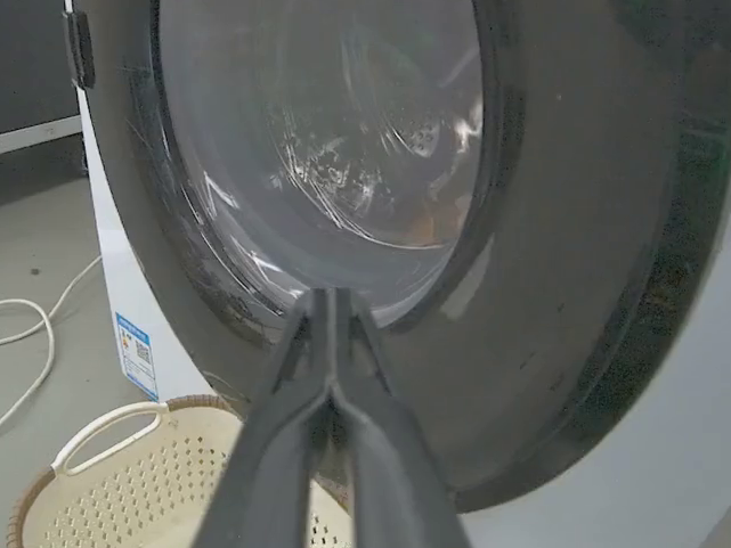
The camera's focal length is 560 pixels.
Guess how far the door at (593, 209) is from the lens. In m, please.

It's about 0.258 metres away.

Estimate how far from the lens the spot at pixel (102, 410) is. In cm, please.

Its depth is about 71.7 centimetres.

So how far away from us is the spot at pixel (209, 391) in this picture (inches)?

Looks like 23.9 inches.

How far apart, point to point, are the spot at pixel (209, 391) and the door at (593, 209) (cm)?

It comes to 47.2 centimetres.

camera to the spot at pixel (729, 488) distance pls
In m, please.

It's 0.307 metres away.

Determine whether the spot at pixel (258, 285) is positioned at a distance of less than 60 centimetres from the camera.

Yes

